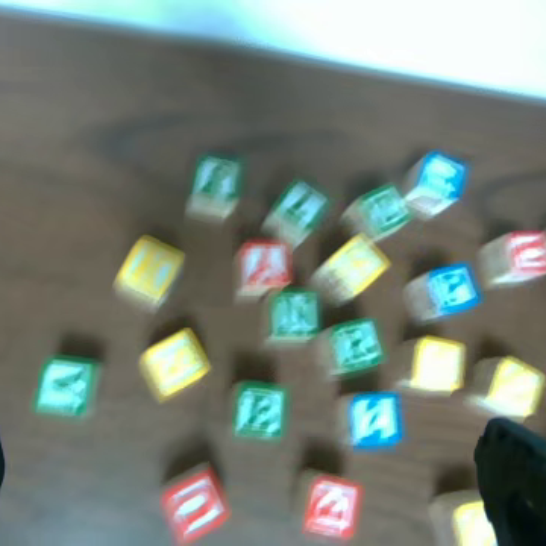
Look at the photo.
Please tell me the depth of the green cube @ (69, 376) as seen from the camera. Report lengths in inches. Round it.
11

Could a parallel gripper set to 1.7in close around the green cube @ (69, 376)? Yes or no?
Yes

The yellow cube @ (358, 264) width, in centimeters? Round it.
3

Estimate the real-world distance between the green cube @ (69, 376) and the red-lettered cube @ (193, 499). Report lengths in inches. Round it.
4

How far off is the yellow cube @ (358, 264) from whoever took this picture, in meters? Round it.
0.33

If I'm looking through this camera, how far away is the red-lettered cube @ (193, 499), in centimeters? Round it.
28

